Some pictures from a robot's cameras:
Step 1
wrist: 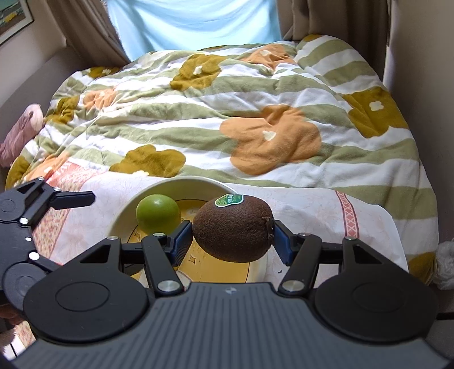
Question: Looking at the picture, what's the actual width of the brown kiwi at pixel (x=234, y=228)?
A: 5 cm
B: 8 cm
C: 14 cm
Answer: A

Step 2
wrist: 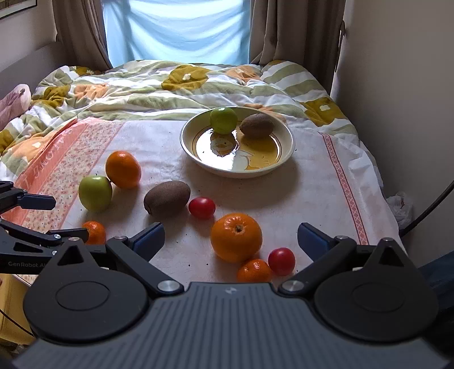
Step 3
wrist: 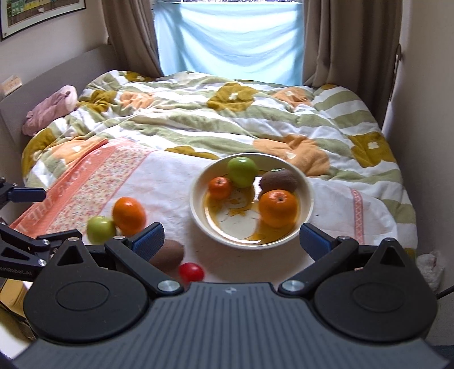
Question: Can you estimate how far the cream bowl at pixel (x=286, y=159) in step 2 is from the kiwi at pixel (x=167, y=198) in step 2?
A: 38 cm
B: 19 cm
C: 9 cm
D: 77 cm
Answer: B

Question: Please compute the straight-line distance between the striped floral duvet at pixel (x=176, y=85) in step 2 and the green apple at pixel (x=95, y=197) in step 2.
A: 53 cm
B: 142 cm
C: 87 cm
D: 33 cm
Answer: C

